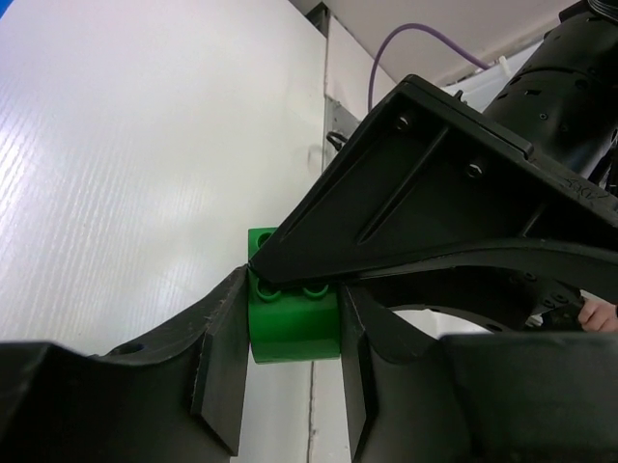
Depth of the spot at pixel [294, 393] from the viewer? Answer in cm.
Looks like 41.0 cm.
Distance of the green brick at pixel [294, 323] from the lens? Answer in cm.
12.9 cm, roughly.
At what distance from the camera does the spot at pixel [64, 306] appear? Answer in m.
Close to 0.276 m.
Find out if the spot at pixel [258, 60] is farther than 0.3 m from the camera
Yes.
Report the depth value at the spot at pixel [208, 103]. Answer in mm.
It's 429 mm away.
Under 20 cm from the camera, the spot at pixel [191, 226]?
No.
